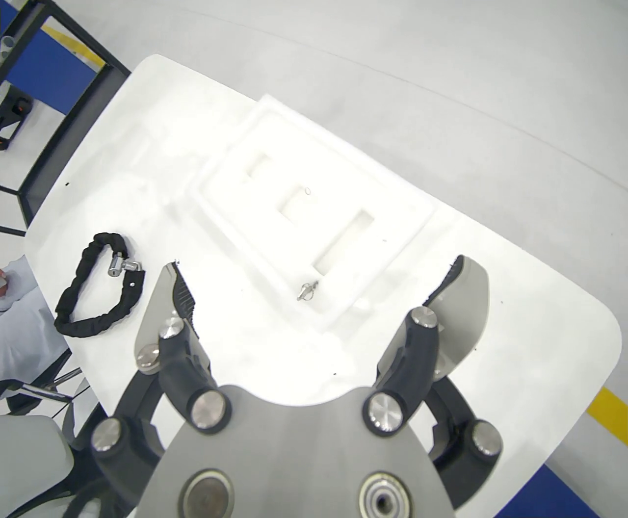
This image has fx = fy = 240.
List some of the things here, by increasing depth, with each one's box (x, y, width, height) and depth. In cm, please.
white foam block: [188, 96, 246, 234]; 30.2 cm
black chain lock: [54, 233, 91, 105]; 39.8 cm

